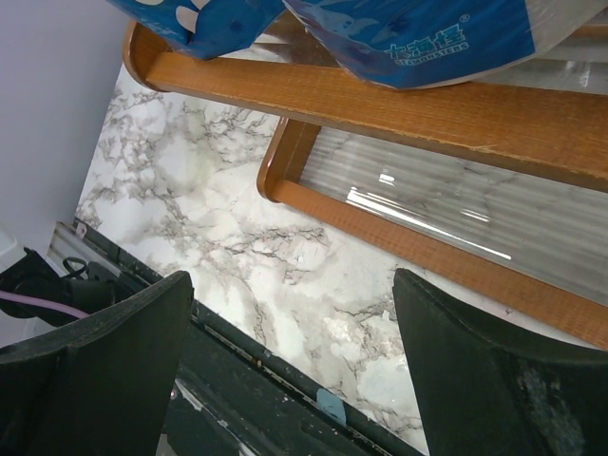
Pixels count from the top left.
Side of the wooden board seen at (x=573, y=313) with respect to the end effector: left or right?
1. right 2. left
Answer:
1.
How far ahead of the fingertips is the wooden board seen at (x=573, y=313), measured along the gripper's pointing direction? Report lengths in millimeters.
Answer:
6 millimeters.
